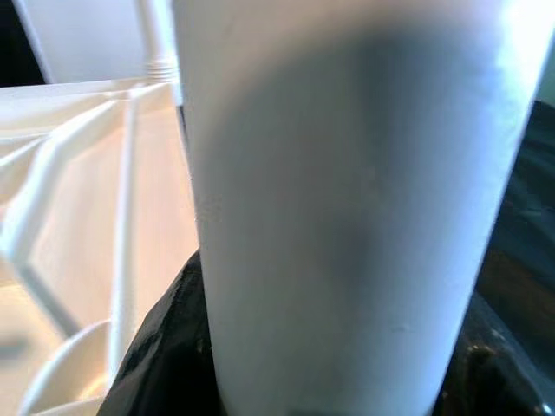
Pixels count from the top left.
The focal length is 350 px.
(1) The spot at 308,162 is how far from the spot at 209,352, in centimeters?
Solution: Approx. 3.7 centimeters
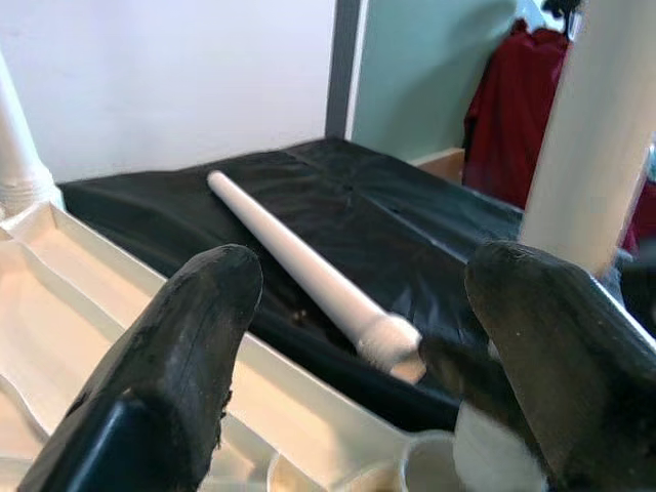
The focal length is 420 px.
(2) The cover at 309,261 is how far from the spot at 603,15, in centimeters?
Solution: Approx. 32.6 centimeters
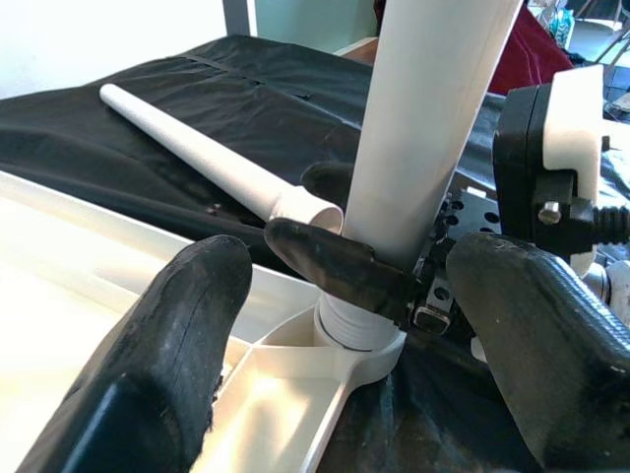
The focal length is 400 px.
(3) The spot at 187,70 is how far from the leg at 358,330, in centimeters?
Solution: Approx. 59.8 centimeters
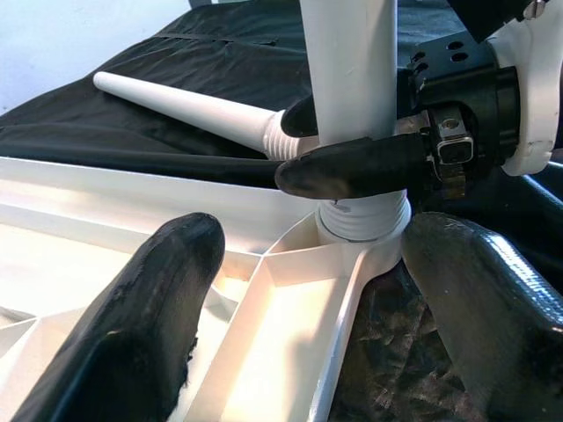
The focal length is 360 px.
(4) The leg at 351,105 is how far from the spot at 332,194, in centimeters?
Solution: Approx. 3.7 centimeters
